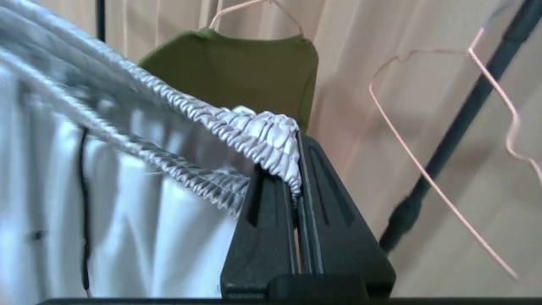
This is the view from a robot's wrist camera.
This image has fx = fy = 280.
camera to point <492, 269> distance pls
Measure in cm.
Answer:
60.1 cm
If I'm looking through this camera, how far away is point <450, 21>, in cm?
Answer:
46.2 cm
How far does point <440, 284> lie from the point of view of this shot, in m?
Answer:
0.670 m
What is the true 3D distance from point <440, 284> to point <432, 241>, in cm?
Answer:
13.6 cm
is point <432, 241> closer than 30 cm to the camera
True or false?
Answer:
false
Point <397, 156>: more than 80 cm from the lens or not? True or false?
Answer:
false
